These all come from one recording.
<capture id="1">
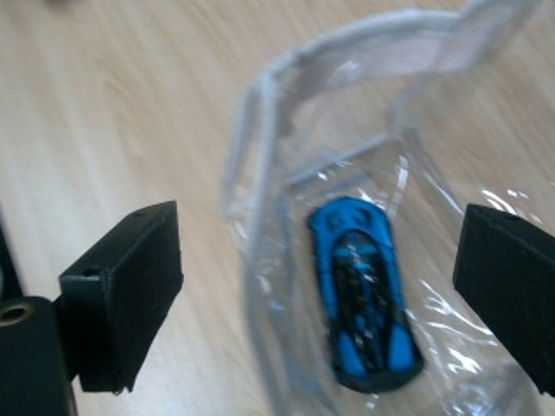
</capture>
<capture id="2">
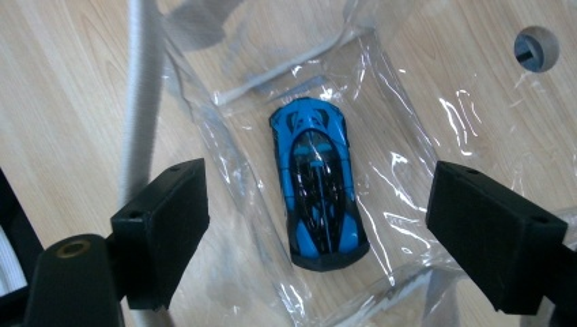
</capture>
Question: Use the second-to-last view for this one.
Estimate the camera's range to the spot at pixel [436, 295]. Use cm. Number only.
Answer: 32.0

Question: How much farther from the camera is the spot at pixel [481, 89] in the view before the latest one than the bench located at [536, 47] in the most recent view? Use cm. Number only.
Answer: 7.0

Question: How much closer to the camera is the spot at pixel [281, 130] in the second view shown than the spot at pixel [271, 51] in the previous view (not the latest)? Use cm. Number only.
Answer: 11.6

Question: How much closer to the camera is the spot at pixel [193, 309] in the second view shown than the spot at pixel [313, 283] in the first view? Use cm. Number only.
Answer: 4.7

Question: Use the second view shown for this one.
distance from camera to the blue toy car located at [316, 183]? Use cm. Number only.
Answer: 25.7

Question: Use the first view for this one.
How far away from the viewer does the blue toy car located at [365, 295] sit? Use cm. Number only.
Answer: 29.0

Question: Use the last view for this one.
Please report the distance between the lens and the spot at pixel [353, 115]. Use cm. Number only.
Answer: 29.1

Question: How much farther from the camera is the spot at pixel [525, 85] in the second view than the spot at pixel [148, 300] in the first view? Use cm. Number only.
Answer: 22.5

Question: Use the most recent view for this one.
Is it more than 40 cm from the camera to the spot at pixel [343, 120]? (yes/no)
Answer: No.

